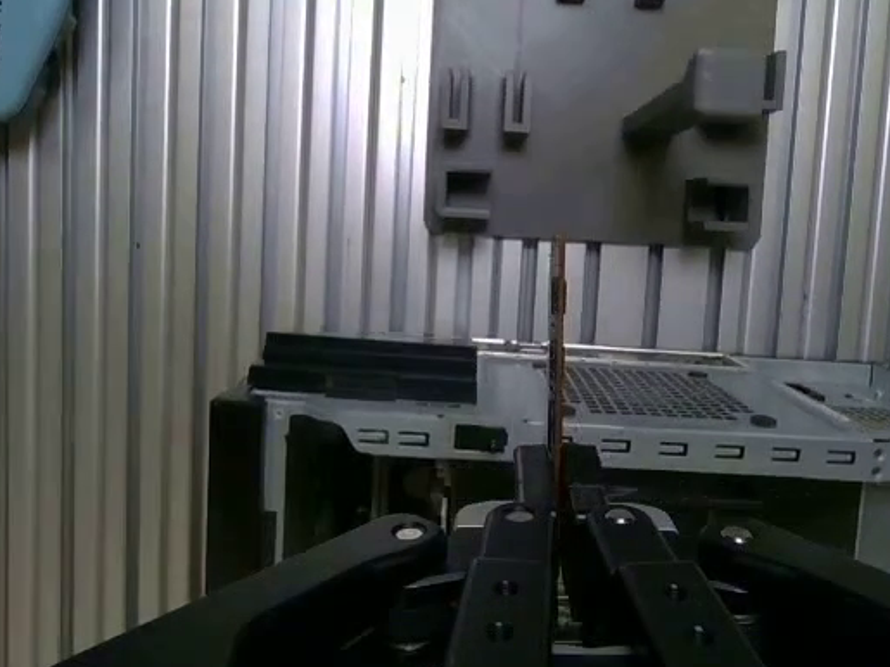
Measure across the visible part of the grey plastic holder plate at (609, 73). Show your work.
Physical span ≈ 19.7 cm
Edge pixels: (434, 47), (781, 63)
Apparent span = √((781 - 434)² + (63 - 47)²) = 347 px
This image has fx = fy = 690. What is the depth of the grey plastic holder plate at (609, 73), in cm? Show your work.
Distance = focal length · physical span / apparent span = 690 · 19.7 / 347 = 39.2 cm
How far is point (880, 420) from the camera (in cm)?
33.7
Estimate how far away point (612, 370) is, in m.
0.354
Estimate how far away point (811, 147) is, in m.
0.424
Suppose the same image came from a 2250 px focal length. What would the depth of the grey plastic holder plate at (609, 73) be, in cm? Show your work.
Distance = focal length · physical span / apparent span = 2250 · 19.7 / 347 = 127.7 cm
